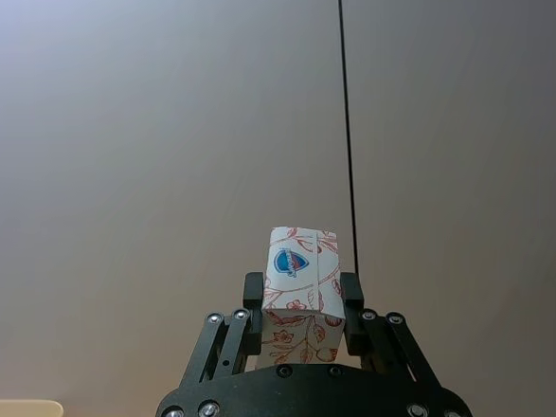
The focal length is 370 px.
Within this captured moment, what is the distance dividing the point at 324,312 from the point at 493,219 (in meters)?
0.355

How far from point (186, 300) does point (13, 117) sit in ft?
1.095

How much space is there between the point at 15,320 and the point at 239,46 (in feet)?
1.558

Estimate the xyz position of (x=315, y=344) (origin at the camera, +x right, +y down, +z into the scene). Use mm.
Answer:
(16, 59, 160)

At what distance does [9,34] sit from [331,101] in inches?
16.87

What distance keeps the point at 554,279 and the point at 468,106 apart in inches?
8.62

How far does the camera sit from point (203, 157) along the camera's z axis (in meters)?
0.461

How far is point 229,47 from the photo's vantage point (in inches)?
17.71

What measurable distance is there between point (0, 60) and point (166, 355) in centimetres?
44.5

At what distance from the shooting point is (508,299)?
0.425 metres

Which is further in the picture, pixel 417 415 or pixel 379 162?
pixel 379 162

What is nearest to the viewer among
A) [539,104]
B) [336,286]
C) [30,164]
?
[336,286]

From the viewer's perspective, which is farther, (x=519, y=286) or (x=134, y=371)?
(x=134, y=371)

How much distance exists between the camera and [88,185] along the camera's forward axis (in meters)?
0.482

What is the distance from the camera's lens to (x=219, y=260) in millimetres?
466

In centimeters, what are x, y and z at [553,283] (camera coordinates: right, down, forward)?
(31.3, 8.6, 41.7)

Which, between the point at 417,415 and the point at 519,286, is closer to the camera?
the point at 417,415

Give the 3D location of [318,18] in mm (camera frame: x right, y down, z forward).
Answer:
(47, -222, 434)

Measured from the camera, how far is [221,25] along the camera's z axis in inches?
17.69

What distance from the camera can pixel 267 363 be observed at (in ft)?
0.548

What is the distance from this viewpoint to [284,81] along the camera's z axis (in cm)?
44.4

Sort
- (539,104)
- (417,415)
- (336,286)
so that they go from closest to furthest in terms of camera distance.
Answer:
(417,415)
(336,286)
(539,104)

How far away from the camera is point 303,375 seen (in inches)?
4.54
